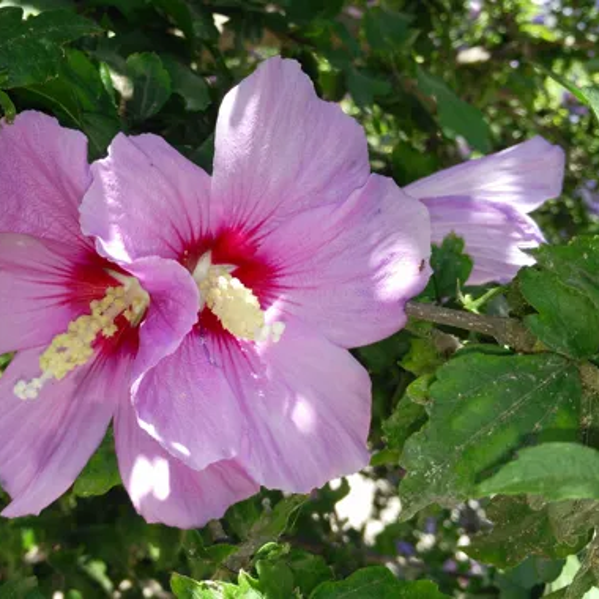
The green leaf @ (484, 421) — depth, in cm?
Close to 30.9 cm.
